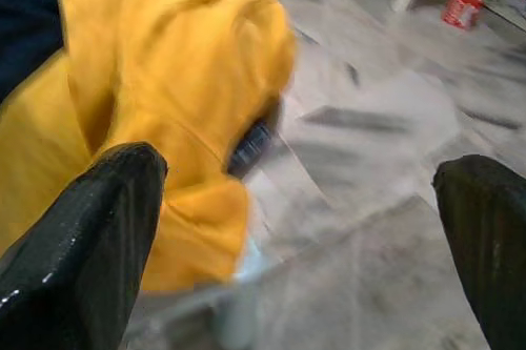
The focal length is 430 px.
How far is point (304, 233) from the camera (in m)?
1.023
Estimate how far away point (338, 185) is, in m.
1.147
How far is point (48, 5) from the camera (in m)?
0.280
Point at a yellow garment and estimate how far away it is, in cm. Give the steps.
Location: (175, 58)
Edge pixels: (16, 91), (232, 150)
Size in the image = sqrt((232 - 16)^2 + (150 - 91)^2) = 224 px
Real size ≈ 13.8 cm
Distance = focal length * real size / size in the image = 430 * 13.8 / 224 = 26.5 cm
